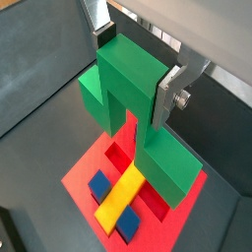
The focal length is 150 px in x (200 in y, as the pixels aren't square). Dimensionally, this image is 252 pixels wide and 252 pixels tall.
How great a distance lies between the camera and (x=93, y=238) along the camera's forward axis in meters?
0.335

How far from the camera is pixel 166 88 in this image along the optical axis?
0.105 m

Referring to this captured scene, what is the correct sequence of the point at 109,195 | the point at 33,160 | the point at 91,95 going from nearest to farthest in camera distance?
the point at 91,95 < the point at 109,195 < the point at 33,160

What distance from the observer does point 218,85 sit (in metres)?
0.309

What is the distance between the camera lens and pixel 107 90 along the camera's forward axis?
15.8cm

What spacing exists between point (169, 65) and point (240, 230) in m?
0.322

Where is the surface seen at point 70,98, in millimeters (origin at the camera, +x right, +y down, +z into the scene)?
(-169, -67, 491)

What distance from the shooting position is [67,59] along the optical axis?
1.668ft

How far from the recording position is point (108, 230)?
27.1cm

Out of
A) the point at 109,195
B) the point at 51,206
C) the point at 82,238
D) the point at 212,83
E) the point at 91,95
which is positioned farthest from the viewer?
the point at 51,206

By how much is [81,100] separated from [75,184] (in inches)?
8.79

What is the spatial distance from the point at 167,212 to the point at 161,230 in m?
0.032

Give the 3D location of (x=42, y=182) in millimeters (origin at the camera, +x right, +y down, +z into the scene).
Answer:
(-200, 106, 380)

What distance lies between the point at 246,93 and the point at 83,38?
491 millimetres

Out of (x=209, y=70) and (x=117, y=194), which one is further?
(x=209, y=70)

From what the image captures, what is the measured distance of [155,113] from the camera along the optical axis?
0.124m

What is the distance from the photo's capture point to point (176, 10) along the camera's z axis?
0.229ft

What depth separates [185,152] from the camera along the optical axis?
0.513 ft

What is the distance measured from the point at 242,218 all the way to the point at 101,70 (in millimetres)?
401

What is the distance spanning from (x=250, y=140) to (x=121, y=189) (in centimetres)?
26.9

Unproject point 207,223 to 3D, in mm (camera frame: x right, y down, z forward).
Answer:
(196, 171, 356)

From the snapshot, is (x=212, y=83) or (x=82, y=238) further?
(x=82, y=238)

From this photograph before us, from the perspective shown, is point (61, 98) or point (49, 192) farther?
point (61, 98)
